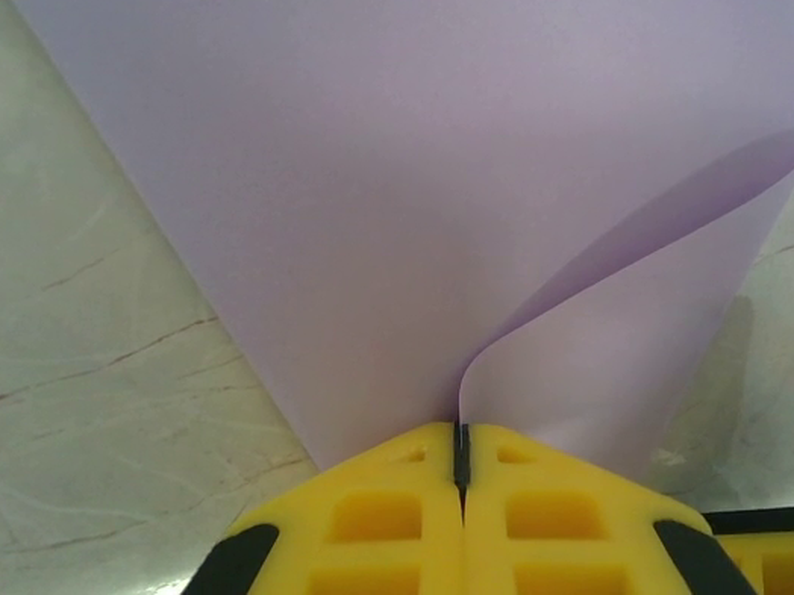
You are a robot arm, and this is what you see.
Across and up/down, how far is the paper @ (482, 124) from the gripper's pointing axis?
0.3 centimeters right, then 5.0 centimeters up.
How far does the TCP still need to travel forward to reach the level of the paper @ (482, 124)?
Roughly 1.1 centimeters.
